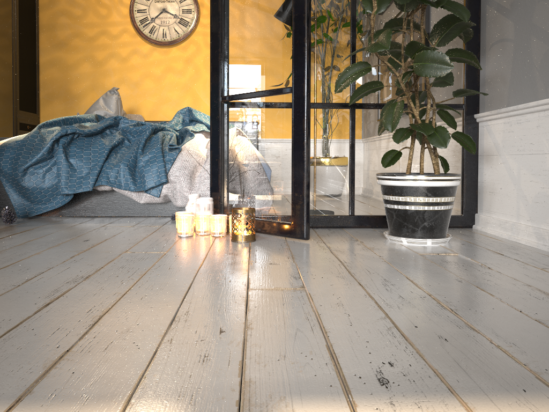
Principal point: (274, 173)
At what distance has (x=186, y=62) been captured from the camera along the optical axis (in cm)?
505

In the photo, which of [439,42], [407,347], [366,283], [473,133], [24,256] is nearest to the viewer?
[407,347]

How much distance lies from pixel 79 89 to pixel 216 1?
3.16 metres

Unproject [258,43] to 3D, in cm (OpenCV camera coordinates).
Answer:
(-7, -61, 221)

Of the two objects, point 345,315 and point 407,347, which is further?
point 345,315

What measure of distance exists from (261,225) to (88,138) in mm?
1418

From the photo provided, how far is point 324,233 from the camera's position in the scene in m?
2.29

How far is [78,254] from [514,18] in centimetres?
210

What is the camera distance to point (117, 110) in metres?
4.15

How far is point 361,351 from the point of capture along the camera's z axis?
86cm

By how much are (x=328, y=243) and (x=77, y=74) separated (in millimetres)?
4026

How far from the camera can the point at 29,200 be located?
2.84m

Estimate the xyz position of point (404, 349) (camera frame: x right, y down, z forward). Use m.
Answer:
(0.24, 0.32, 0.87)

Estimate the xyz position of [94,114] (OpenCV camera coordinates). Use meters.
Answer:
(-1.29, -0.42, 3.40)

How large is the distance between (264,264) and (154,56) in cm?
398

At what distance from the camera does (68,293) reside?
1230 mm

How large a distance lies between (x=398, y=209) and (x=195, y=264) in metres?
0.90

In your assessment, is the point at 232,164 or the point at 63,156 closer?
the point at 232,164

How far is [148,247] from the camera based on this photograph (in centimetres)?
189

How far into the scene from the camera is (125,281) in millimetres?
1354

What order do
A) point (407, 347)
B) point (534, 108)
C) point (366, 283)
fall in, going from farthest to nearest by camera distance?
point (534, 108)
point (366, 283)
point (407, 347)

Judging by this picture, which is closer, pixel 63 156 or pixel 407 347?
pixel 407 347

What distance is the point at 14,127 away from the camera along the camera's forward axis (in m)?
4.46
